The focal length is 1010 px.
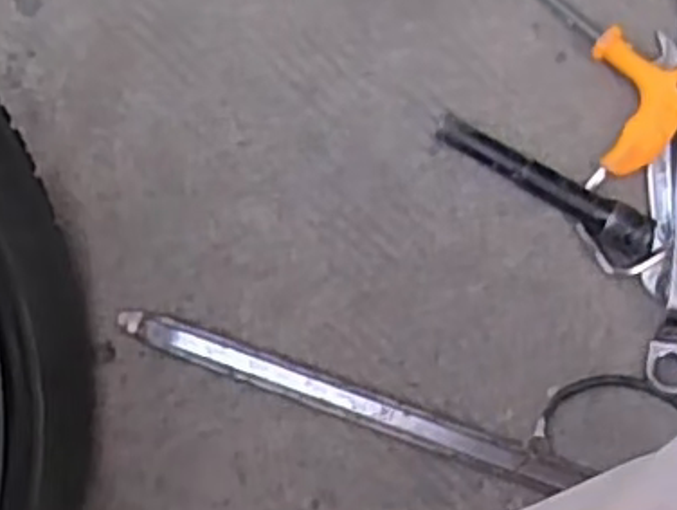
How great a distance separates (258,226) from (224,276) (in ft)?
0.10

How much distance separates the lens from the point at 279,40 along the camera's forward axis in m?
0.54

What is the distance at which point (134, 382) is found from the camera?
536 millimetres

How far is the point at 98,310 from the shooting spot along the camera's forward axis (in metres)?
0.54

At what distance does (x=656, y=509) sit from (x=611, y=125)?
0.32m

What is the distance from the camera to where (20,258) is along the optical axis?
488 millimetres

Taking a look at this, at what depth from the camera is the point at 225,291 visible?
1.753 feet

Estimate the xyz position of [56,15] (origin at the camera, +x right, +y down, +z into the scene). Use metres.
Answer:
(-0.151, -0.128, 0.551)

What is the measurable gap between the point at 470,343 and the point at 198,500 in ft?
0.53

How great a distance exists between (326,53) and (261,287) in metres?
0.13

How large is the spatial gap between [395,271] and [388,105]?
0.09 m

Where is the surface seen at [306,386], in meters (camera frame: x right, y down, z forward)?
(-0.016, 0.068, 0.522)

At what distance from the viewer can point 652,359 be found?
0.51m

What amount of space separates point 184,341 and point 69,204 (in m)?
0.10

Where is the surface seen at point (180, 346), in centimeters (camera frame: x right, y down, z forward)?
(-8.1, 4.8, 52.9)

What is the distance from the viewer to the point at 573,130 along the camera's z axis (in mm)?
524

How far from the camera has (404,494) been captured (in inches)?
20.62

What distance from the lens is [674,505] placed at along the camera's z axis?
23.5cm
